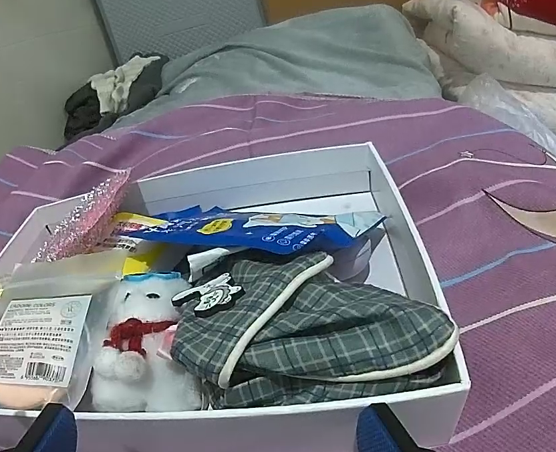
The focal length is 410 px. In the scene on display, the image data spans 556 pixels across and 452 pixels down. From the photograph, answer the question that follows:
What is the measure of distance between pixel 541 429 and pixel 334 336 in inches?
3.42

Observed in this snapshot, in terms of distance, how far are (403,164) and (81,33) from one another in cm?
95.1

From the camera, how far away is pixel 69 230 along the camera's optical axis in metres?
0.238

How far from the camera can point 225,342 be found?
130mm

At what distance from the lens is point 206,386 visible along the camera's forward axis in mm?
142

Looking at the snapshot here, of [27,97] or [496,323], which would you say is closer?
[496,323]

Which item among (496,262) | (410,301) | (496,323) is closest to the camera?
(410,301)

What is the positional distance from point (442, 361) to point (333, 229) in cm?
8.2

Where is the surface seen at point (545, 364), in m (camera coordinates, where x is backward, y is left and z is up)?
(-0.132, -0.109, -0.048)

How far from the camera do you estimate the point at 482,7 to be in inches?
21.48

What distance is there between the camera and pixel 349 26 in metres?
0.747

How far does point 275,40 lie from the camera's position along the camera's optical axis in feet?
2.374

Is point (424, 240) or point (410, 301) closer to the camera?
point (410, 301)

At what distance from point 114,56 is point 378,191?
103.5cm

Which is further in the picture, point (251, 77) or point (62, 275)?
point (251, 77)

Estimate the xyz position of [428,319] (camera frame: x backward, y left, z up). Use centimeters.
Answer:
(-12.0, -4.8, -2.7)

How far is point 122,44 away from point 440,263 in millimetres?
1078

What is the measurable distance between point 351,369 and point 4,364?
146 mm

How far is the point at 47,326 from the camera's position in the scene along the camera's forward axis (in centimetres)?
15.8

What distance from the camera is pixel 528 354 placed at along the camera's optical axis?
0.140 m

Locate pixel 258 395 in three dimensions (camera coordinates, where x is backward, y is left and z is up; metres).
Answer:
(-0.126, 0.006, -0.055)

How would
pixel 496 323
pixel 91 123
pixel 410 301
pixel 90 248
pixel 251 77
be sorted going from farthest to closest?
pixel 91 123
pixel 251 77
pixel 90 248
pixel 496 323
pixel 410 301

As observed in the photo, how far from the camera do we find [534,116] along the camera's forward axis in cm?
36.6
